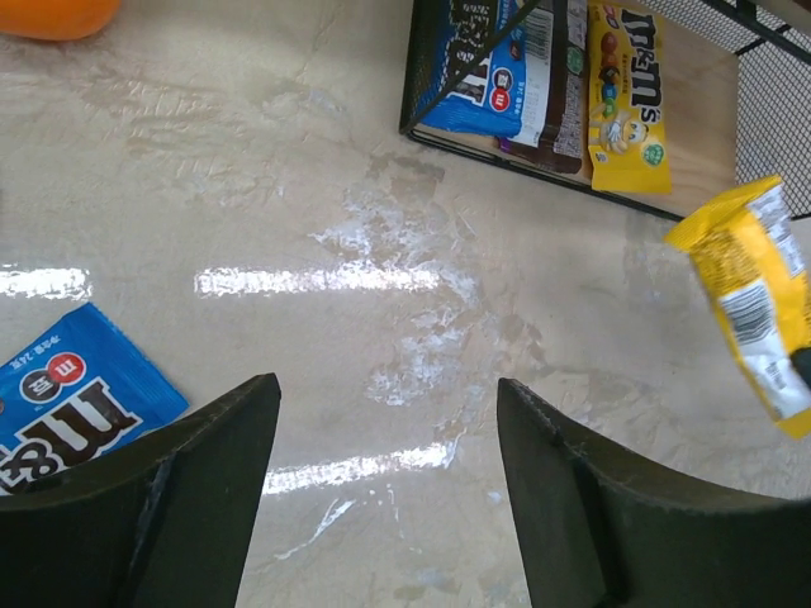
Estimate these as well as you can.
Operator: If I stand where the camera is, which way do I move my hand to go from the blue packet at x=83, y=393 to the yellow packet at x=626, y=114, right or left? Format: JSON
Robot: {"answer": "right"}
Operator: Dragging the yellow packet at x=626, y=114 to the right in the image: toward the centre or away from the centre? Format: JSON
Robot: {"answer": "away from the centre"}
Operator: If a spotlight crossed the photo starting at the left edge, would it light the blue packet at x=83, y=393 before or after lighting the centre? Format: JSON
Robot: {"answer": "before"}
